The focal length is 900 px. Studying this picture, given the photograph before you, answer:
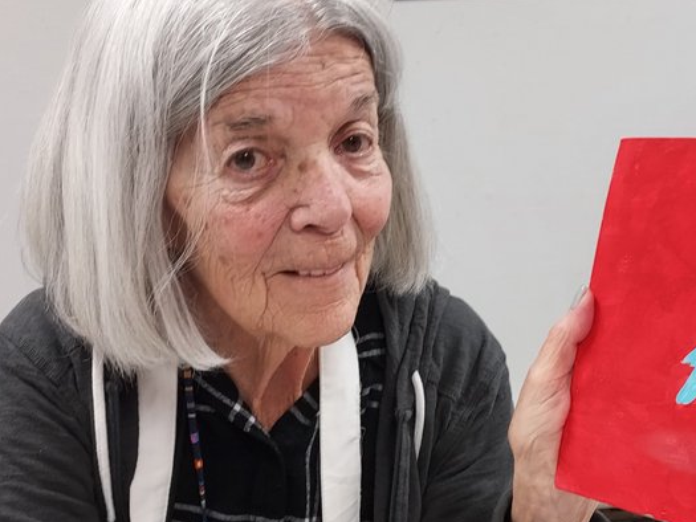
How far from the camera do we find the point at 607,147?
7.70ft

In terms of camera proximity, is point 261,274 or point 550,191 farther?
point 550,191

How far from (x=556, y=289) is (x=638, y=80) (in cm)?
57

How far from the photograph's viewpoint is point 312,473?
3.21 ft

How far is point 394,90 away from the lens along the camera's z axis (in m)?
0.99

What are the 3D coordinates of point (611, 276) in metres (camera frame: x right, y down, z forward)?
(0.21, 0.01, 0.72)

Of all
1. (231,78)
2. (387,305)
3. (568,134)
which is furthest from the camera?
(568,134)

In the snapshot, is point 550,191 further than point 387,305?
Yes

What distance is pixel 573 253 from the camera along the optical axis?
7.87 ft

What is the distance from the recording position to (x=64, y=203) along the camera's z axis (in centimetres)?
92

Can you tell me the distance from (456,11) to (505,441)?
4.70 ft

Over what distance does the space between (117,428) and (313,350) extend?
0.23 metres

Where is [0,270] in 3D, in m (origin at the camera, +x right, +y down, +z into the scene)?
(-0.84, 0.03, 2.27)

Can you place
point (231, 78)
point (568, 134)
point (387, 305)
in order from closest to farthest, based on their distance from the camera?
point (231, 78) → point (387, 305) → point (568, 134)

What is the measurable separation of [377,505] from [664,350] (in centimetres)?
40

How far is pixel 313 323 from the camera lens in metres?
0.88

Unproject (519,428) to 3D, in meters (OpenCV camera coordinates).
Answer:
(0.15, 0.15, 0.78)

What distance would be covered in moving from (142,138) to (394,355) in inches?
13.6

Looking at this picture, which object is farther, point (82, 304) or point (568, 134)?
point (568, 134)

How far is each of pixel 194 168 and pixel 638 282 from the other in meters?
0.42

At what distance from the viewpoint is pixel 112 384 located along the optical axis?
0.92 metres

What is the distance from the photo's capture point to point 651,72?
2290mm

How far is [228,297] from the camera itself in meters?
0.91
